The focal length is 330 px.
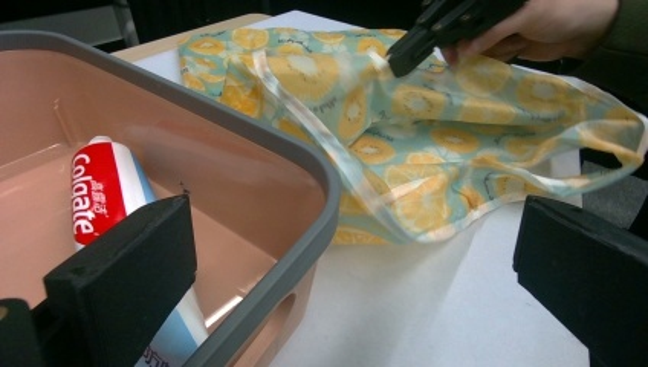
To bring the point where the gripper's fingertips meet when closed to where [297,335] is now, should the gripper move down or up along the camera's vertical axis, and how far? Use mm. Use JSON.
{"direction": "down", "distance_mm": 74}

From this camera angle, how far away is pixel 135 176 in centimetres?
20.7

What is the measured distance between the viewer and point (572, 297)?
0.072m

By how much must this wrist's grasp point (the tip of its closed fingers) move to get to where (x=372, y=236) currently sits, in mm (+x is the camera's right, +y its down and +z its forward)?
(22, 27, 108)

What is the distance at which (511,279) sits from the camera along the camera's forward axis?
0.705 feet

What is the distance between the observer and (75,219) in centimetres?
17.1

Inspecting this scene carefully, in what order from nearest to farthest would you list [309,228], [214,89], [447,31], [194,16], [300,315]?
1. [309,228]
2. [300,315]
3. [447,31]
4. [214,89]
5. [194,16]

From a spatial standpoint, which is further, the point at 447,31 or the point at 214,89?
the point at 214,89

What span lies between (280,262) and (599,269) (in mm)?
79

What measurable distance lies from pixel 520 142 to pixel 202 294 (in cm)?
30.1

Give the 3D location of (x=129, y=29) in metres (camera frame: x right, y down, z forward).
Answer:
(-0.791, -0.625, 1.335)

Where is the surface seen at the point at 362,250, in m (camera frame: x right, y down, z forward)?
(0.026, 0.044, 0.223)

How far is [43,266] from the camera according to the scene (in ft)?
0.627

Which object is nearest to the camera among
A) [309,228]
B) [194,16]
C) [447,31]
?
[309,228]

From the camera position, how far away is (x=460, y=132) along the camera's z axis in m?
0.320

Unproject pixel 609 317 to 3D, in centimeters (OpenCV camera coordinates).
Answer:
(5.7, 2.7, 6.6)

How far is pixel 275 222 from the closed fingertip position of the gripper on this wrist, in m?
0.085

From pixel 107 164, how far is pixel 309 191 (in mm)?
136

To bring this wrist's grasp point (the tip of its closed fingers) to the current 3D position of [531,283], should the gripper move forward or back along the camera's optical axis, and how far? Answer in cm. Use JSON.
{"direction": "back", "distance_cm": 3.2}

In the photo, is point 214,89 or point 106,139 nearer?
point 106,139

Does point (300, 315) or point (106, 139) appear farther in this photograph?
point (106, 139)

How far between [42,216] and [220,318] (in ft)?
0.477

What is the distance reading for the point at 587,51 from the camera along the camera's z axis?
11.81 inches

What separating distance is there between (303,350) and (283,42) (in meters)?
0.406

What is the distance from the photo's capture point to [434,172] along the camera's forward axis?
0.885 ft

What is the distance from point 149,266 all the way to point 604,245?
9.0 cm

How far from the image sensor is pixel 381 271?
211mm
